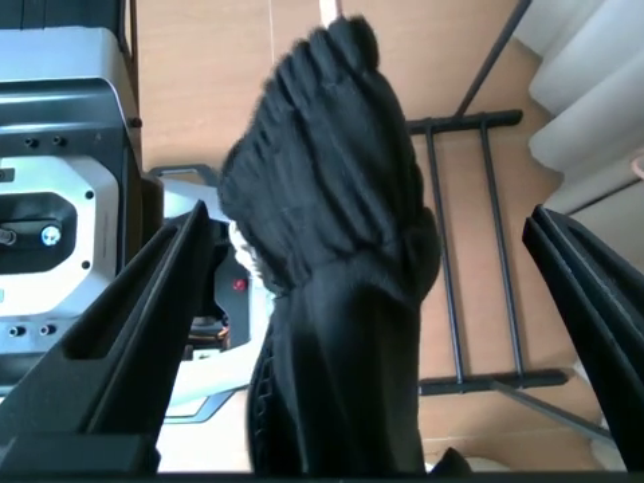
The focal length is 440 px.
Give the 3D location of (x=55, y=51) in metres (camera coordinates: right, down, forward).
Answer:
(-0.238, -0.170, 0.391)

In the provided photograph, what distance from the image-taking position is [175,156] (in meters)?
1.26

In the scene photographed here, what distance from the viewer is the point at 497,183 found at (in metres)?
1.22

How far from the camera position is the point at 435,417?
1.15m

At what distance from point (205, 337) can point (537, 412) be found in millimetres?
892

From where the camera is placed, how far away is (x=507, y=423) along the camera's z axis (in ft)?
3.73

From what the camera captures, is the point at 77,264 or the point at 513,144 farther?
the point at 513,144

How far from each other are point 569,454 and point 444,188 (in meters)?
0.79

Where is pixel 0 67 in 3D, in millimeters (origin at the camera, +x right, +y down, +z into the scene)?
(-282, -153, 386)

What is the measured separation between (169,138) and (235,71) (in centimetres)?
27.8

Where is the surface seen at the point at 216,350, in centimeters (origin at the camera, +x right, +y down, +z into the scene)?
(-23.7, 24.7, 98.5)

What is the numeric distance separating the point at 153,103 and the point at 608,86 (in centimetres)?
117.0

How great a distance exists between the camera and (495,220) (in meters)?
1.21

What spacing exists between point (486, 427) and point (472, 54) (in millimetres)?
1077

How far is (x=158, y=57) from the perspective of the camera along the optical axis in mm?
1304

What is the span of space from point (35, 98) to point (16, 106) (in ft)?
0.06

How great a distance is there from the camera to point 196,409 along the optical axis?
0.97m

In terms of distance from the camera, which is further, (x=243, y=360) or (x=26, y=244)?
(x=243, y=360)

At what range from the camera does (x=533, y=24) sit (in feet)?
3.47

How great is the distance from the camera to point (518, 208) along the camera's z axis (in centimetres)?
120.5

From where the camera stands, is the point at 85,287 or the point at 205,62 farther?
the point at 205,62
